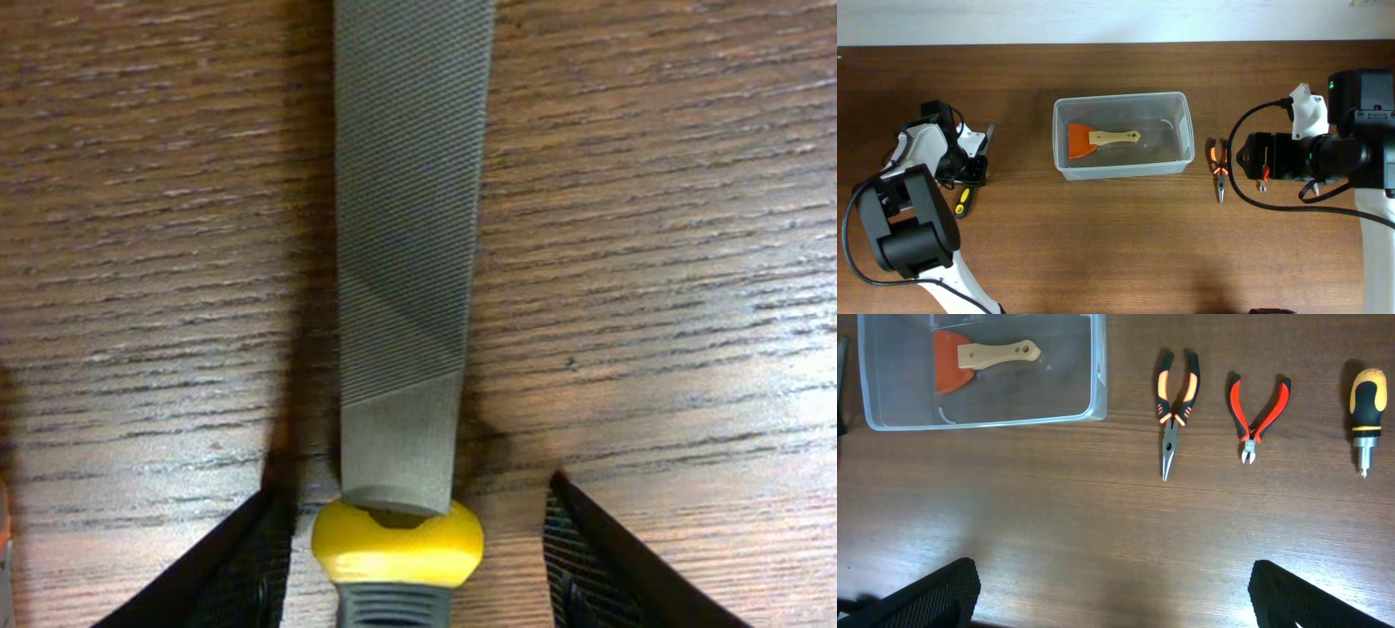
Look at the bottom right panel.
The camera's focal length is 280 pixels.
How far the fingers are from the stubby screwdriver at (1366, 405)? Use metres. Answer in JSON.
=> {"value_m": 0.370}
